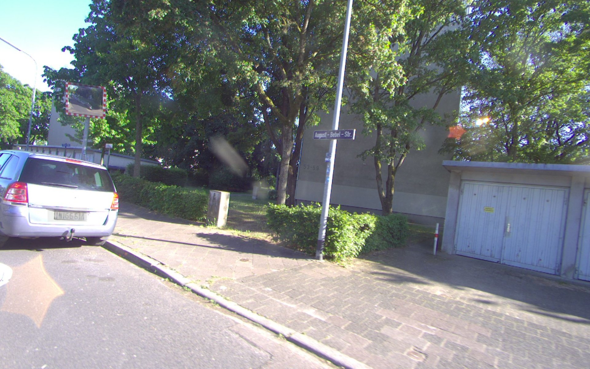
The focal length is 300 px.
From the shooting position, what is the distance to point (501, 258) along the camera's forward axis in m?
8.84

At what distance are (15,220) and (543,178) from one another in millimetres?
11596

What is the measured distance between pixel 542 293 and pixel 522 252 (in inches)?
111

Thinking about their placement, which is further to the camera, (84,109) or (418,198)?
(418,198)

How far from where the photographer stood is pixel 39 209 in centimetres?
475

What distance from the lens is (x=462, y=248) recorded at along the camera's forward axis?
9.45 m

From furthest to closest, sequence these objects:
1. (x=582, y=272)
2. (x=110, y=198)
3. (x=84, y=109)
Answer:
(x=84, y=109), (x=582, y=272), (x=110, y=198)

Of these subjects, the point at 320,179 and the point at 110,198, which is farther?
the point at 320,179

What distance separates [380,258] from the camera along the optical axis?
751 centimetres

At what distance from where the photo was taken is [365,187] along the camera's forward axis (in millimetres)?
21532

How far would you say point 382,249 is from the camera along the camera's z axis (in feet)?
28.3

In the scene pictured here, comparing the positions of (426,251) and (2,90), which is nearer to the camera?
(426,251)

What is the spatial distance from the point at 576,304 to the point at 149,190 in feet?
40.0

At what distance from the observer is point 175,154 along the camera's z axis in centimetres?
3961

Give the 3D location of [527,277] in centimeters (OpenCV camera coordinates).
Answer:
(567, 201, 745)

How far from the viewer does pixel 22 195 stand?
4677 millimetres

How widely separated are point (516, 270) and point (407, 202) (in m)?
13.4

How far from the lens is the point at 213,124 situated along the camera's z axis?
42455mm

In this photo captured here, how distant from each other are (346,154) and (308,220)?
50.6 ft

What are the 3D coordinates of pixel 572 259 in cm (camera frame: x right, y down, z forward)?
(709, 164, 777)

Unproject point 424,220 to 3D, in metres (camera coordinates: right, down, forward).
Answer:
(8.95, 1.83, 21.20)

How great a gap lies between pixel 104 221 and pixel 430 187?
66.2 ft

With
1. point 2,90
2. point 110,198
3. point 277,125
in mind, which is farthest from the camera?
point 2,90
